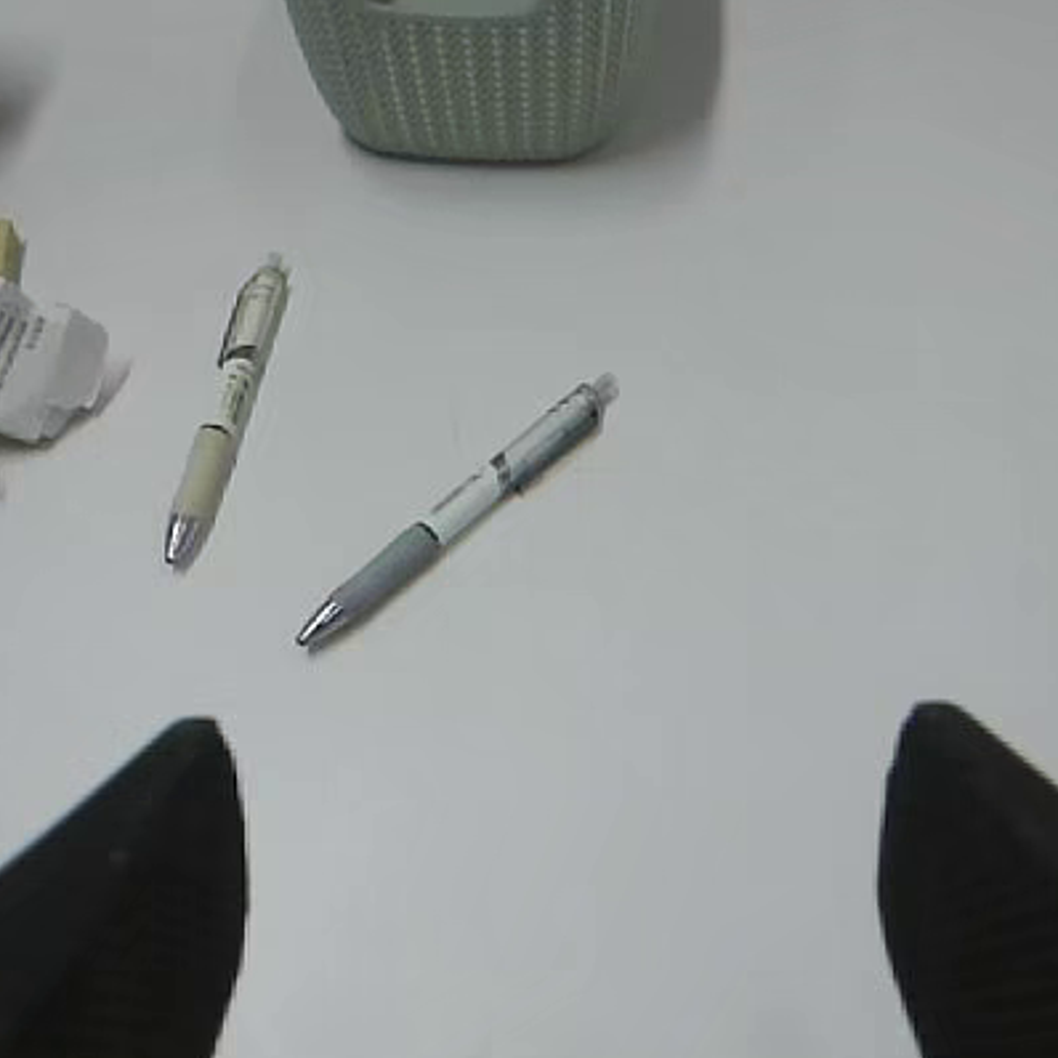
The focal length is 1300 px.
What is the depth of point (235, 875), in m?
0.12
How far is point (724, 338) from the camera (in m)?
0.47
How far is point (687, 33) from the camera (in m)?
0.59
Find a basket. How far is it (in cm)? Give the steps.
Position in the image: (445, 54)
Opposite edges: (307, 55), (644, 55)
Size in the image = 644 − 307 = 337 px
Real size ≈ 12.9 cm
Distance = focal length × real size ÷ size in the image = 1300 × 12.9 ÷ 337 = 49.8 cm
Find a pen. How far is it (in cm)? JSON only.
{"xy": [572, 421], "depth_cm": 43.7}
